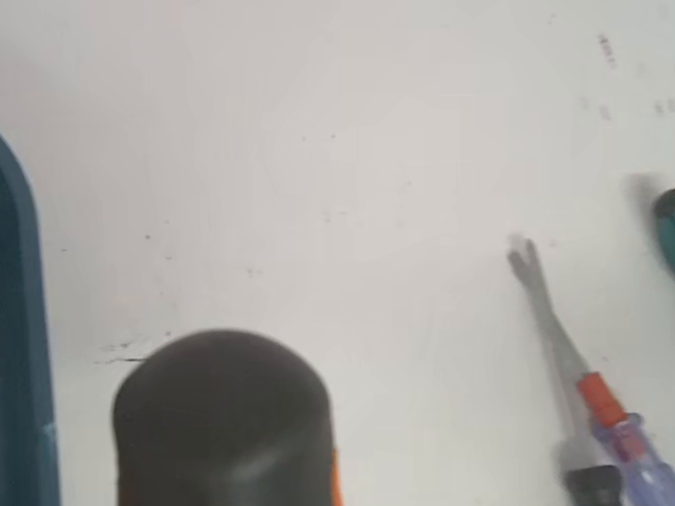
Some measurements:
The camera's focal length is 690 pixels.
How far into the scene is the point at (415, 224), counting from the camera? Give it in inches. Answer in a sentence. The point at (415, 224) sits about 13.7 in away.
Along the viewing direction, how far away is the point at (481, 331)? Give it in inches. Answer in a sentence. It's roughly 13.5 in from the lens.
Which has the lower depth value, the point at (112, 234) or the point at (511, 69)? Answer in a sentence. The point at (112, 234) is the nearer one.
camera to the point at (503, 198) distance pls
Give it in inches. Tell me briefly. Close to 14.8 in.
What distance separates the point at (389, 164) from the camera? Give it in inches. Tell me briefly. 13.9 in or so.
